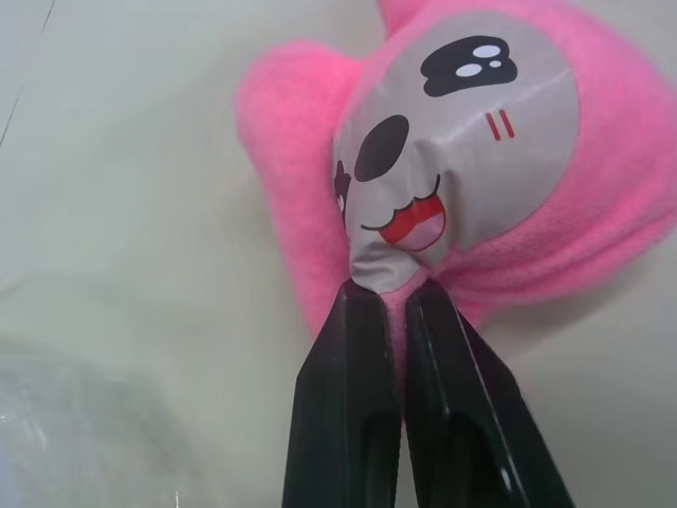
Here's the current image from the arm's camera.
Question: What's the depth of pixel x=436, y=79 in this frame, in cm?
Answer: 7.8 cm

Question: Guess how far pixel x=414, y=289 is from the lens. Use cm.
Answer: 7.7 cm

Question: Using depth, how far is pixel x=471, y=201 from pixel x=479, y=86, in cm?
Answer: 2.1 cm

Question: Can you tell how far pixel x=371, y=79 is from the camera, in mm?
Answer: 89 mm

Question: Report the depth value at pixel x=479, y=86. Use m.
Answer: 0.073 m

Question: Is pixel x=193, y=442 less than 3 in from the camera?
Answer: Nope

